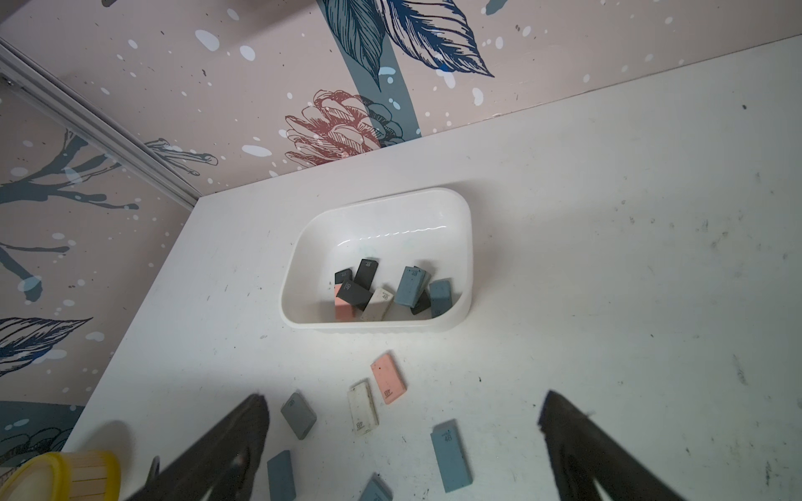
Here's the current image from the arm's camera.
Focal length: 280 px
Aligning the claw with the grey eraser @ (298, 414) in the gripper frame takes 126 mm to the left and 227 mm down.
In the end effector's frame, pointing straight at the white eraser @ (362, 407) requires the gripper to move down.
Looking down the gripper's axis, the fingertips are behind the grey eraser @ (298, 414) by 152 mm.
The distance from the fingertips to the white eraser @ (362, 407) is 248 mm.
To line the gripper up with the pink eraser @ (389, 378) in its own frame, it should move 17 mm to the left and 176 mm down.
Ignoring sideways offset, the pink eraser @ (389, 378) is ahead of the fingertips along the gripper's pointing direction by 159 mm.
